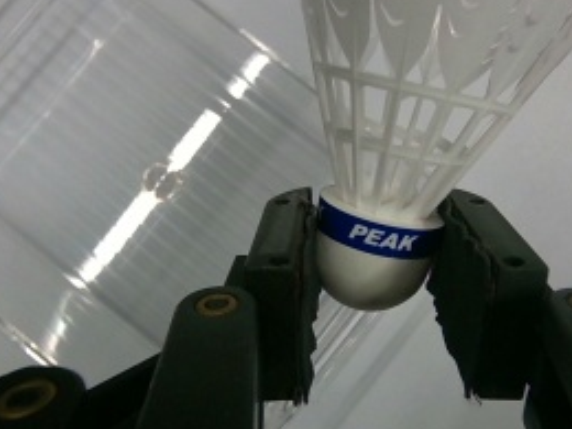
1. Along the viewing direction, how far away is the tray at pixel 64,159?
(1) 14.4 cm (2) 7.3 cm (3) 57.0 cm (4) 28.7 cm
4
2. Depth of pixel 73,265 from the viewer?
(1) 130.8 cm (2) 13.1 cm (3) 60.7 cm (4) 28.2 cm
4
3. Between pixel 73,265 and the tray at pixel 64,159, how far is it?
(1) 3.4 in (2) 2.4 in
2
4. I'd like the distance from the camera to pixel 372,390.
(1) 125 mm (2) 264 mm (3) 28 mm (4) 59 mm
2
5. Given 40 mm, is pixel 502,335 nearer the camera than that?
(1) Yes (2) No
2
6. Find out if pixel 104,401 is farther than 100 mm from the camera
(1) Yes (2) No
2
